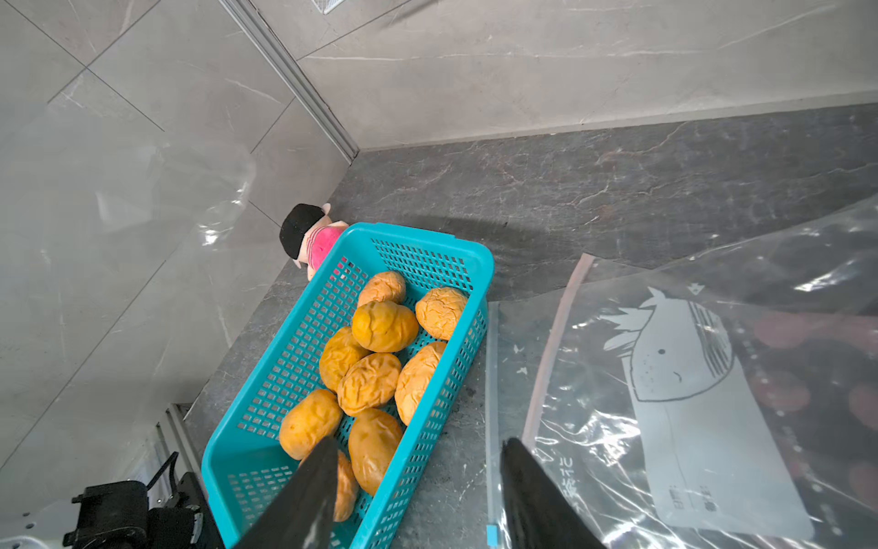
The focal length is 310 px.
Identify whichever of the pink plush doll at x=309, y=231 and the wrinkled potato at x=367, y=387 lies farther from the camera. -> the pink plush doll
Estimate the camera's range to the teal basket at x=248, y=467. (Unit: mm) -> approx. 381 millimeters
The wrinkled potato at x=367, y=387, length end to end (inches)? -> approx. 3.4 inches
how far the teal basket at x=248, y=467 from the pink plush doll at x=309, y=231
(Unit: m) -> approx. 0.373 meters
